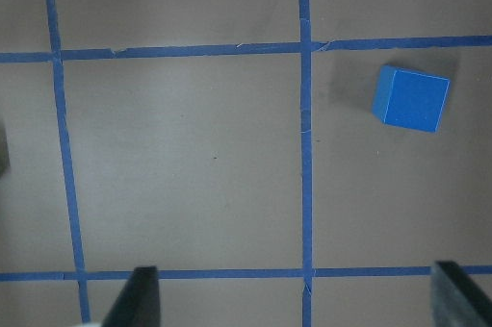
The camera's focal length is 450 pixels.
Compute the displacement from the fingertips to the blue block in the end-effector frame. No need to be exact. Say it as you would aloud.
twelve centimetres right; four centimetres up; twenty-four centimetres forward
